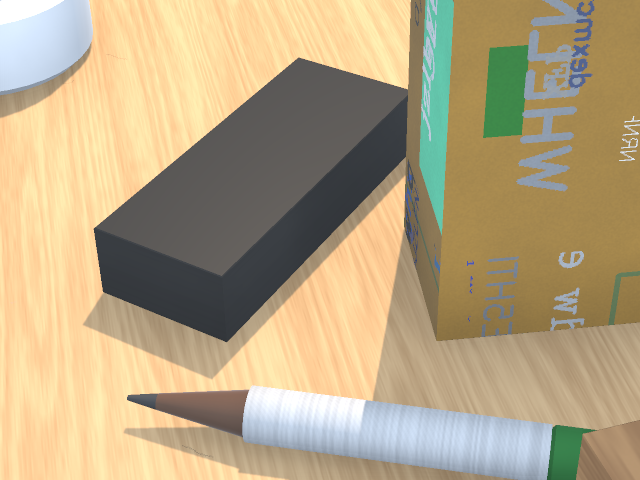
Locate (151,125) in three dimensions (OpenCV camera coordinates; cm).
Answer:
(-6.1, -4.1, 48.6)

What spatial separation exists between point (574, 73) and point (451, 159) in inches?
1.51

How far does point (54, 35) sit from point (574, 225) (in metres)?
0.22

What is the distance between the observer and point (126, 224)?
0.40m

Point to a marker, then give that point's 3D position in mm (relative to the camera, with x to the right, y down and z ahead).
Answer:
(382, 431), at (16, 49, 345)

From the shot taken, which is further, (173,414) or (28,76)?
(28,76)

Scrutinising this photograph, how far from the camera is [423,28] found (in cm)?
36.8

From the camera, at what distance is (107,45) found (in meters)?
0.53

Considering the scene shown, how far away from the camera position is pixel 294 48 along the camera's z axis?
0.53m

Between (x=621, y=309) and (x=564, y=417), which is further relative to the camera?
(x=621, y=309)

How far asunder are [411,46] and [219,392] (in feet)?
0.38

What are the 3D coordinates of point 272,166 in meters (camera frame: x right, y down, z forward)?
(-0.015, -0.023, 0.420)

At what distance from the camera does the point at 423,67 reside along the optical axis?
373mm

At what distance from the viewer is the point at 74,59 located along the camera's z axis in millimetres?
514

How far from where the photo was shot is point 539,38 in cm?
33.3

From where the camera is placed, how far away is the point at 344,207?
0.43 m

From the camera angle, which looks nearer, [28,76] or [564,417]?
[564,417]

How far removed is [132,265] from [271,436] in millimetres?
76
